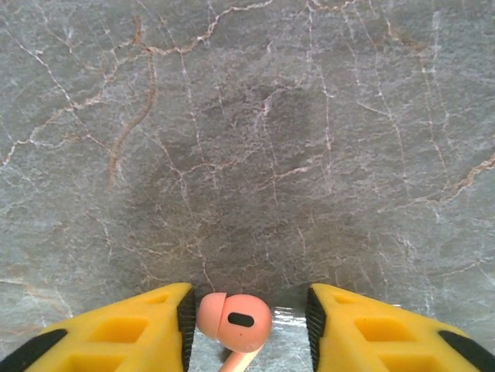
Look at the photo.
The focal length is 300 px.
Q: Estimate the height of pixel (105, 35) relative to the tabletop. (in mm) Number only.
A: 0
